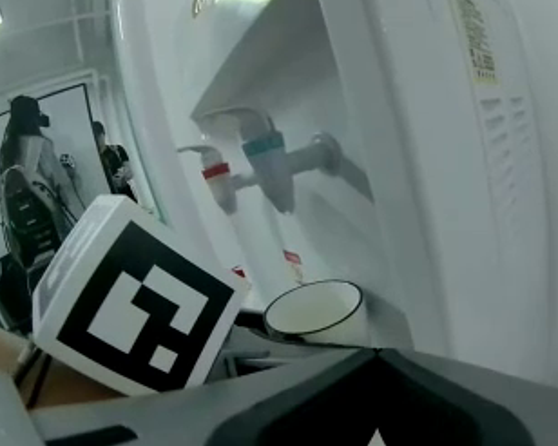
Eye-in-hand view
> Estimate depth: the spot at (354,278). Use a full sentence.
Along the camera's viewing axis, the spot at (354,278) is 208mm out.
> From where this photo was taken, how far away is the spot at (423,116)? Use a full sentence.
The distance from the camera to the spot at (423,116) is 101mm.
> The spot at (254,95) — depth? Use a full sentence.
The depth of the spot at (254,95) is 229mm.
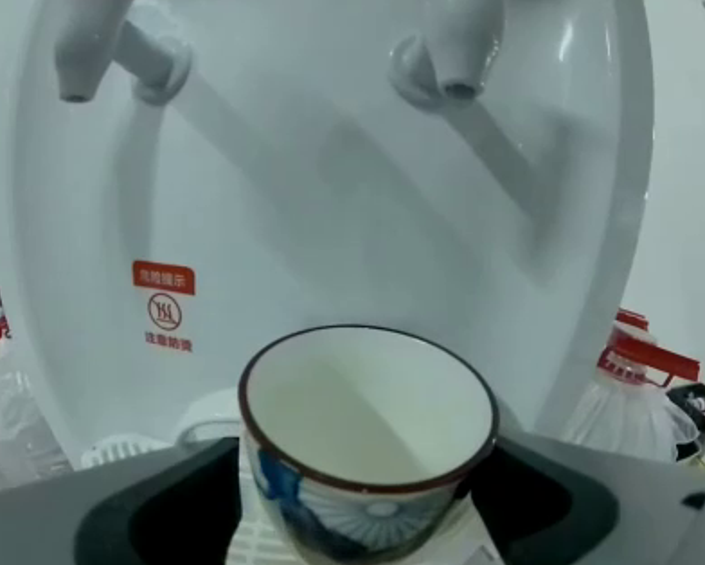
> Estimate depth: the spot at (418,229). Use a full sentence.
Along the camera's viewing axis, the spot at (418,229) is 101mm out.
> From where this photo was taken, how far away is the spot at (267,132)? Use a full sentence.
The distance from the camera to the spot at (267,132) is 89mm.
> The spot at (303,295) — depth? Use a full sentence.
The depth of the spot at (303,295) is 109mm.
